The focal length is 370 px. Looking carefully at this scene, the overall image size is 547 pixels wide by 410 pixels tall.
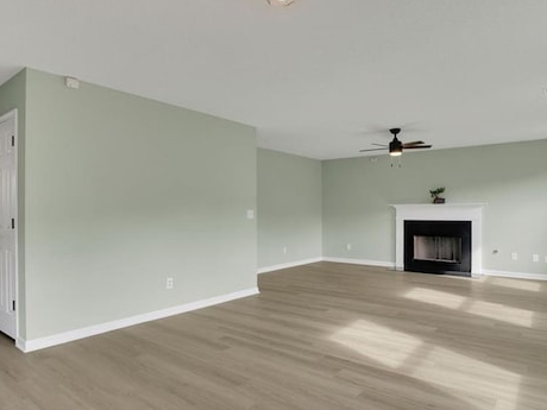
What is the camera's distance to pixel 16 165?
3361 millimetres

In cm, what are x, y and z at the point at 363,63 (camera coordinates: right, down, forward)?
(78, -125, 335)

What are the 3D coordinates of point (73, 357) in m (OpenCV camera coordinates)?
(-1.73, 1.31, 3.09)

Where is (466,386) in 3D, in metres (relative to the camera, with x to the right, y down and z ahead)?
(1.36, 1.29, 2.69)

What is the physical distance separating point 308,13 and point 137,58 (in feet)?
5.02

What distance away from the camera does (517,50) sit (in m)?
3.12

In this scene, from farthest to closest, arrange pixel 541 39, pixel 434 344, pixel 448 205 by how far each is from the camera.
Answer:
pixel 448 205
pixel 434 344
pixel 541 39

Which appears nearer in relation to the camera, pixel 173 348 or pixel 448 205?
pixel 173 348

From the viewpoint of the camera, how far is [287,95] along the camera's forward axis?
4.21 meters

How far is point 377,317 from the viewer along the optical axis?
440 centimetres

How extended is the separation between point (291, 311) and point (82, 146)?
3063 millimetres

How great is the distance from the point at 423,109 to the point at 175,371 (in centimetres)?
424

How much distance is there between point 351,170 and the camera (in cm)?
918

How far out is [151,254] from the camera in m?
4.27

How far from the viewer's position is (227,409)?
7.58 ft

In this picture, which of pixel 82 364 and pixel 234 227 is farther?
pixel 234 227

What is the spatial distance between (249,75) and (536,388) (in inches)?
133

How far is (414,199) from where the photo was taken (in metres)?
8.34

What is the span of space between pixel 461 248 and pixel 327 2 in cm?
658

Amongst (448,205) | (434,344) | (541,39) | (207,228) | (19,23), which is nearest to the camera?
(19,23)

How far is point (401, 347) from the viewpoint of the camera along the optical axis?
344 cm

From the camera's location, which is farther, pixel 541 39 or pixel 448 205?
pixel 448 205

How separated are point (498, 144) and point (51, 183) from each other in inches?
300
